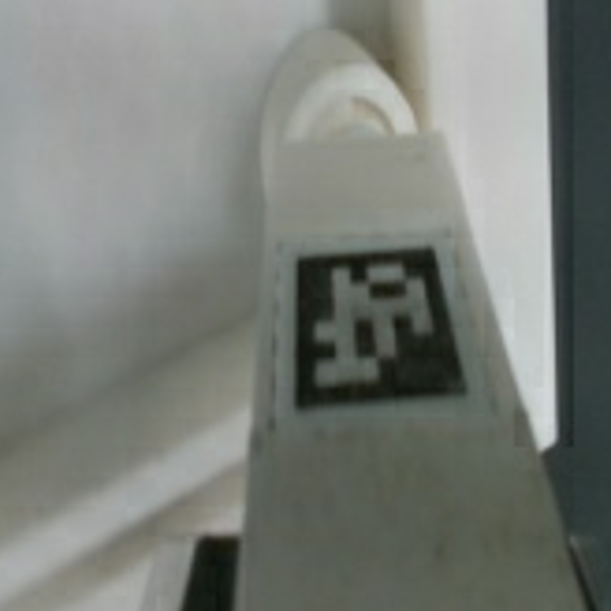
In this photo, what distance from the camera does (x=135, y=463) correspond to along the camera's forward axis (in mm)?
132

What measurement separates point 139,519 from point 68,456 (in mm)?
21

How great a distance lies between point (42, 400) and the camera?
5.90 inches

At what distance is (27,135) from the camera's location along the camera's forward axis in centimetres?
13.6

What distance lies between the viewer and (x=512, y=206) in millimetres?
132

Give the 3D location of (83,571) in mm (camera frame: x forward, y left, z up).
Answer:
(133, 48, -32)

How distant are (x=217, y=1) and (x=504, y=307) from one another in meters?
0.079

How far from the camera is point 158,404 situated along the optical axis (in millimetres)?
144

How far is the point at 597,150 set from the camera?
164 millimetres

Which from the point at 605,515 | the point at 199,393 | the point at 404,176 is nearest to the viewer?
the point at 404,176

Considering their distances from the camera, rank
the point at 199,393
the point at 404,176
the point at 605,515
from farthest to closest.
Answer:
the point at 605,515 → the point at 199,393 → the point at 404,176

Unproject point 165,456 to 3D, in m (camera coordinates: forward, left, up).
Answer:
(0.132, 0.030, -0.018)

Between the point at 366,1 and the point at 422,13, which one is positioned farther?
the point at 366,1

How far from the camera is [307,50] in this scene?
13.6 cm

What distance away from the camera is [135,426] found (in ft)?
0.462

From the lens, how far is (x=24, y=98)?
0.134 metres

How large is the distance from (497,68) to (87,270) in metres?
0.099

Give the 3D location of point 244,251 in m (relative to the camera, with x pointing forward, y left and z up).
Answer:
(0.151, 0.016, 0.008)

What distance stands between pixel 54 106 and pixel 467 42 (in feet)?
0.302

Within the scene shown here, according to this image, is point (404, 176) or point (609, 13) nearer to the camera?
point (404, 176)

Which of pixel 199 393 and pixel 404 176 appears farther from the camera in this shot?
pixel 199 393
